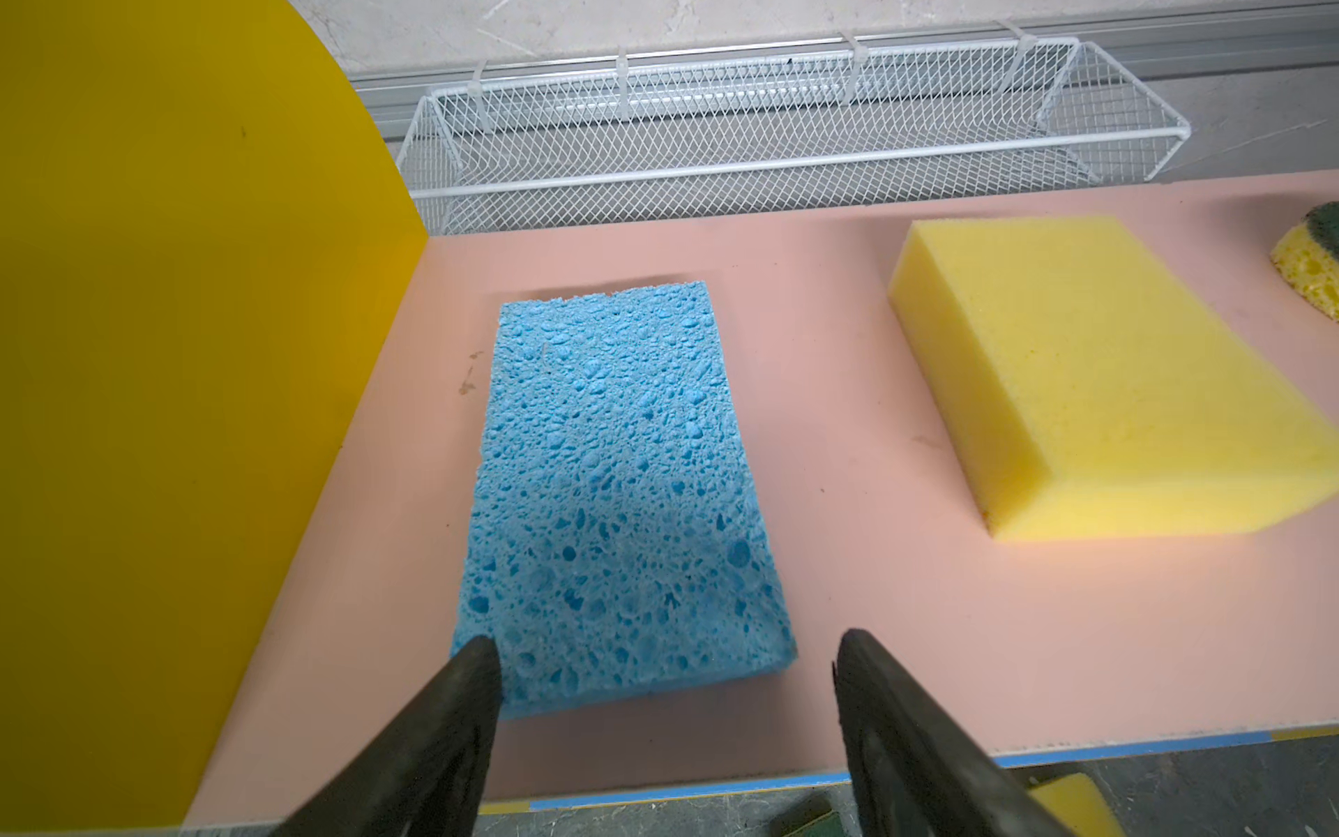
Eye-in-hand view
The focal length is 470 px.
Operator: Figure out the length of the small blue sponge. Use millimeters. Number only.
Robot: 118
Operator: Tell me if the small blue sponge would slide into a 40mm opening without touching the sides.
Robot: No.
Operator: Distance of the small blue sponge from the lens (millimeters)? Number only.
Robot: 107
